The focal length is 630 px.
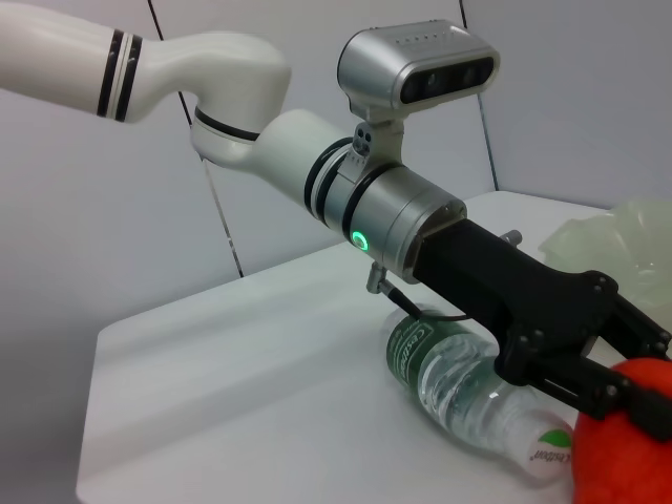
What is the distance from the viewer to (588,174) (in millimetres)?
780

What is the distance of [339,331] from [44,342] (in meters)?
0.45

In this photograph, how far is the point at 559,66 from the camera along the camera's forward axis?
2.488 feet

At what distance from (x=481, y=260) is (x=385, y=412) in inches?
6.40

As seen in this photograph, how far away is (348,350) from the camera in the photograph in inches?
22.54

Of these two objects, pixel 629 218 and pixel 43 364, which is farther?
pixel 43 364

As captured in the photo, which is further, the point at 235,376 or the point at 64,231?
the point at 64,231

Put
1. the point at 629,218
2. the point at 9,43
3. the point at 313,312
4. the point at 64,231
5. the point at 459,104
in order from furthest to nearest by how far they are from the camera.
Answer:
the point at 459,104 → the point at 64,231 → the point at 313,312 → the point at 629,218 → the point at 9,43

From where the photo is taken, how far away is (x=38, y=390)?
2.820 feet

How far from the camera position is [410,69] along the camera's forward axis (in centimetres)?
33.1

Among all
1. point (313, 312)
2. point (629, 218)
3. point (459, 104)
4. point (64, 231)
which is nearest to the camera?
point (629, 218)

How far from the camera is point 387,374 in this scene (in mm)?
512

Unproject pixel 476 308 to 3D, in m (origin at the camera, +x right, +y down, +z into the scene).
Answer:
(0.073, 0.030, 0.348)

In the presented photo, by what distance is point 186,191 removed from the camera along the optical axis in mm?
856

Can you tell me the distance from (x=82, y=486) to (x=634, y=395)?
384 mm

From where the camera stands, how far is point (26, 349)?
842 mm

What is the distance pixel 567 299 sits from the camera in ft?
1.06

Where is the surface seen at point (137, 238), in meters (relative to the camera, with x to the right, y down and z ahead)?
(-0.274, -0.019, 0.851)

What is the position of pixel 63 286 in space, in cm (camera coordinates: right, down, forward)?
(-36.4, 4.3, 83.6)

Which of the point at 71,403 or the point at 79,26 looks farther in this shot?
the point at 71,403

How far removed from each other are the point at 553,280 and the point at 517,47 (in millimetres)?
571

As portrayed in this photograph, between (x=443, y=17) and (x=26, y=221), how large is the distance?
0.62 m

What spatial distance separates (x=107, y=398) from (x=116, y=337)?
0.18 metres
